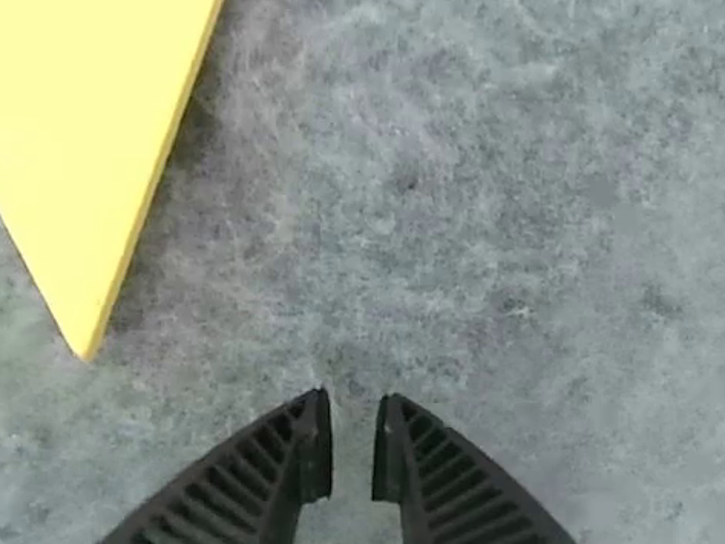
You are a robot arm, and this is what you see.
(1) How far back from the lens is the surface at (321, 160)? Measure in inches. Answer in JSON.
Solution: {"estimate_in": 5.8}
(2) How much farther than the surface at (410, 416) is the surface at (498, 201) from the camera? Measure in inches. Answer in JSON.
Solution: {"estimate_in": 1.3}
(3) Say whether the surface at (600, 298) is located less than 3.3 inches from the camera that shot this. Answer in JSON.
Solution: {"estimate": false}
